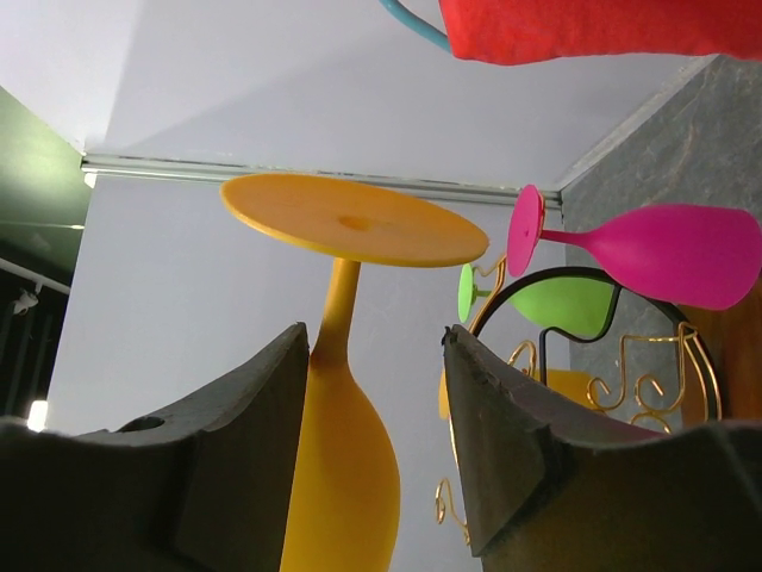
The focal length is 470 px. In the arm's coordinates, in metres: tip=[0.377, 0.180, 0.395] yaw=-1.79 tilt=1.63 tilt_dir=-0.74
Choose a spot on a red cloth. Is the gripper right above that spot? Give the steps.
Red cloth: pixel (504, 32)
Where the gripper would land: (375, 340)
Error right in the image: about 0.109 m
Error up in the image: about 0.112 m
Image right, in the arm's axes = (cos(yaw), sin(yaw)) = (cos(-1.79), sin(-1.79)) = (-0.217, -0.976)
Image up, in the arm's axes = (-sin(yaw), cos(yaw)) = (0.976, -0.217)
Move = error right * image right + error up * image up = 0.109 * (-0.217, -0.976) + 0.112 * (0.976, -0.217) = (0.086, -0.131) m
Target = tip + move = (0.377, 0.180) + (0.086, -0.131) = (0.463, 0.049) m
Length of the move = sqrt(0.086^2 + (-0.131)^2) = 0.157 m
Lined up (within 0.02 m)? 0.157 >= 0.02, so no
